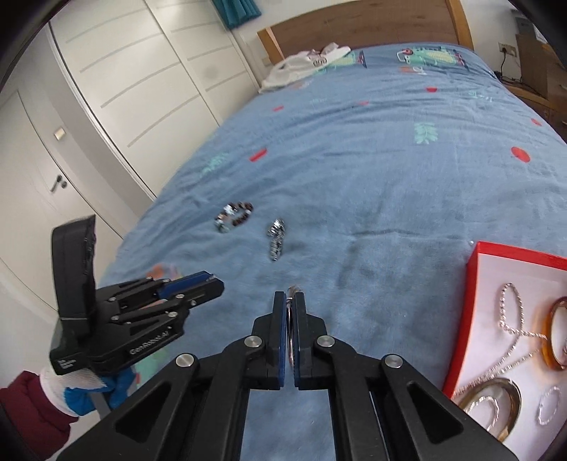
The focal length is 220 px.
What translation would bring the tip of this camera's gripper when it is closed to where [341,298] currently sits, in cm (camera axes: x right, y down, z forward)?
(4.9, 1.7, 6.9)

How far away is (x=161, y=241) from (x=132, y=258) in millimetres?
146

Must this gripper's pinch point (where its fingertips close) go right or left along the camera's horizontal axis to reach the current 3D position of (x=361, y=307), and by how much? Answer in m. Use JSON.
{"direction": "right", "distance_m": 0.065}

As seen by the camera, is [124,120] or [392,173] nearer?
[392,173]

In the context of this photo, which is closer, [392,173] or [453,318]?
[453,318]

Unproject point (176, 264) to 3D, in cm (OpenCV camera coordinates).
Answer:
(-19.4, 4.0, 34.1)

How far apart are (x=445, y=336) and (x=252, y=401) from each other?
184 millimetres

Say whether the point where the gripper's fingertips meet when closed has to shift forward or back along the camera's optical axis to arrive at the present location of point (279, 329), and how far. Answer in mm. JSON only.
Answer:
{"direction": "back", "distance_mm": 41}

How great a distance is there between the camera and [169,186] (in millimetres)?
671

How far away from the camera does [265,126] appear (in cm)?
59.8

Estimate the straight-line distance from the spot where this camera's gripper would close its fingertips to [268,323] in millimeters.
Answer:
36

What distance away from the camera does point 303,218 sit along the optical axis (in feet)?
0.925

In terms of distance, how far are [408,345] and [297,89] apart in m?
1.077

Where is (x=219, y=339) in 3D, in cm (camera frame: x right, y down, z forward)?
(-7.9, 11.2, 22.4)

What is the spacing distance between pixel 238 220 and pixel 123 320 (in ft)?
0.771

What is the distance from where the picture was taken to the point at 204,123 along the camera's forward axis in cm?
122.2

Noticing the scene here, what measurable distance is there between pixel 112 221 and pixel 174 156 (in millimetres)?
747

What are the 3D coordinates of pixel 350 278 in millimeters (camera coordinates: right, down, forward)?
(61, 37, 207)

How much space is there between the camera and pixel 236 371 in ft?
0.199

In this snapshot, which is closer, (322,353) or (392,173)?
(322,353)

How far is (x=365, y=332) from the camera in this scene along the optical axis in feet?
0.551

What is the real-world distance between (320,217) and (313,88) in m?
0.781

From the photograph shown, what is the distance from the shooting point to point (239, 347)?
0.240 feet

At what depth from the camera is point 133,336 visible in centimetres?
10.4

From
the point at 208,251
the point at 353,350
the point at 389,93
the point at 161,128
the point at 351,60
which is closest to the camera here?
the point at 353,350

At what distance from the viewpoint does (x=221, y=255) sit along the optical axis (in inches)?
12.02

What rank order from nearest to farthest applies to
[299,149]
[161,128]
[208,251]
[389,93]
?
[208,251] < [299,149] < [389,93] < [161,128]
